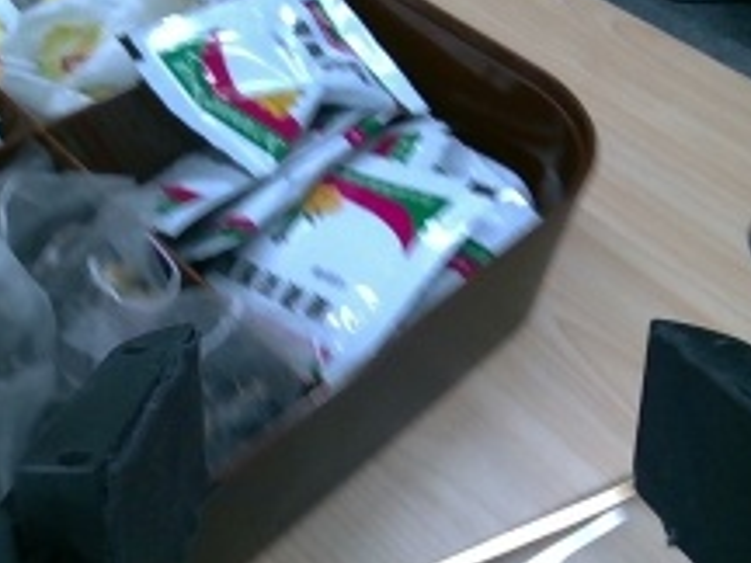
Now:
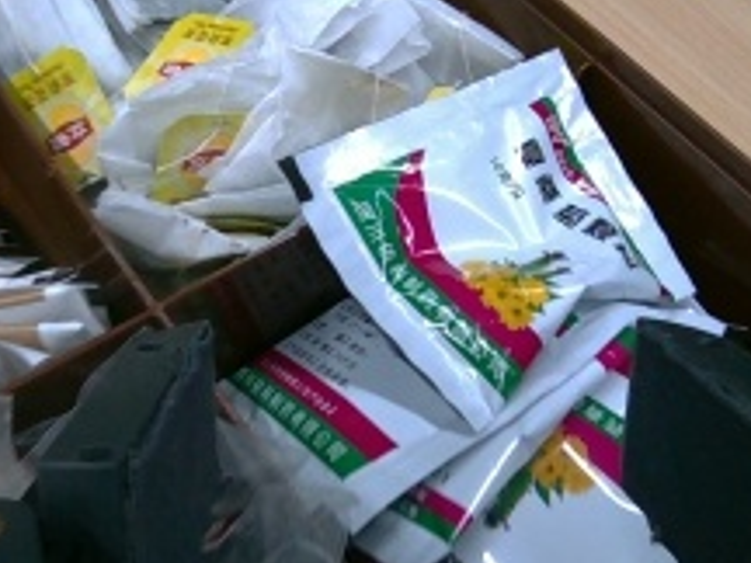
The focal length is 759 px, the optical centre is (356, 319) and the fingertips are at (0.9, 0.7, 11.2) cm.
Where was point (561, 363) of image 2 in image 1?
[315, 137]
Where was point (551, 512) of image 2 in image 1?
[315, 228]
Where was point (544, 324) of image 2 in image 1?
[299, 113]
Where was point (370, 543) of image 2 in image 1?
[186, 248]
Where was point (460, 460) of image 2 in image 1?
[246, 196]
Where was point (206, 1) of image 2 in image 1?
out of view
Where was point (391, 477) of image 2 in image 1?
[198, 210]
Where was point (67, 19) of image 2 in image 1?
out of view
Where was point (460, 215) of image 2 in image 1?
[249, 66]
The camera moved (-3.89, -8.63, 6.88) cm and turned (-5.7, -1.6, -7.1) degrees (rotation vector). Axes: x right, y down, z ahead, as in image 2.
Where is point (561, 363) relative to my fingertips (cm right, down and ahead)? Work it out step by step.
Match in image 1: (315, 137)
Lens distortion: small
Without the rotation = (315, 137) rotated by (5.7, 1.6, 7.1) degrees = (364, 53)
Disparity in y = 53 - 363 = -310 px
Pixels from centre = 53 - 319 = -266 px
Depth = (focal length × move down - pixels from centre × move ahead) / disparity = (759 × (-8.63) - (-266) × 6.88) / (-310) = (-6550.17 - (-1830.08)) / (-310) = -4720.09 / (-310) = 15.2 cm
Right of the camera = (x - centre x) × depth / focal length = (561 - 356) × 15.2 / 759 = 4.1 cm
Down from the camera = (y - centre y) × depth / focal length = (363 - 319) × 15.2 / 759 = 0.9 cm
Offset = (right, down, depth) - fingertips = (4.1, 0.9, 15.2) - (0.9, 0.7, 11.2) = (3.2, 0.2, 4.0) cm
Between the fingers? no
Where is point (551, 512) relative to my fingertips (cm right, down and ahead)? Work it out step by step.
Match in image 1: (315, 228)
Lens distortion: small
Without the rotation = (315, 228) rotated by (5.7, 1.6, 7.1) degrees = (352, 147)
Disparity in y = 147 - 512 = -365 px
Pixels from centre = 147 - 319 = -172 px
Depth = (focal length × move down - pixels from centre × move ahead) / disparity = (759 × (-8.63) - (-172) × 6.88) / (-365) = (-6550.17 - (-1183.36)) / (-365) = -5366.81 / (-365) = 14.7 cm
Right of the camera = (x - centre x) × depth / focal length = (551 - 356) × 14.7 / 759 = 3.8 cm
Down from the camera = (y - centre y) × depth / focal length = (512 - 319) × 14.7 / 759 = 3.7 cm
Offset = (right, down, depth) - fingertips = (3.8, 3.7, 14.7) - (0.9, 0.7, 11.2) = (2.9, 3.0, 3.5) cm
Between the fingers? no
